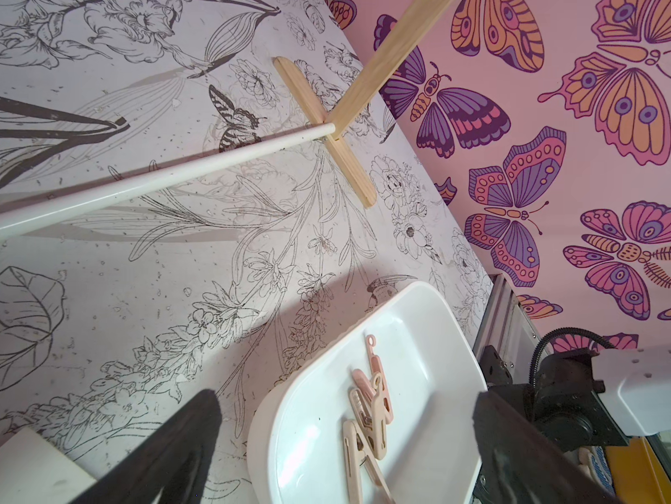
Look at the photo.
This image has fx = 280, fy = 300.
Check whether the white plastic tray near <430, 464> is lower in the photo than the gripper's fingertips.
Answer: Yes.
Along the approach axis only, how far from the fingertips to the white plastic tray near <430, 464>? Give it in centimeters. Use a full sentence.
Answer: Moving straight along its axis, the tool tip reaches the level of the white plastic tray near <430, 464> after 9.3 centimeters.
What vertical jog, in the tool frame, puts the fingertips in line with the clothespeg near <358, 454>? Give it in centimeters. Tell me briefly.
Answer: It's 17.0 centimeters down in the gripper's frame.
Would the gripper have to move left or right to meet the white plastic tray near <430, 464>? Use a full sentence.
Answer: Measured against the claw, the white plastic tray near <430, 464> lies right.
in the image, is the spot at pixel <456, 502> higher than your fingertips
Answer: No.
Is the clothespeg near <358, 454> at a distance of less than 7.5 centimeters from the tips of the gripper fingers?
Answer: no
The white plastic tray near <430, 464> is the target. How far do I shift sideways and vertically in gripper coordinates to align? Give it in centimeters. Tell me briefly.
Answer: Go 8.0 centimeters right and 21.3 centimeters down.
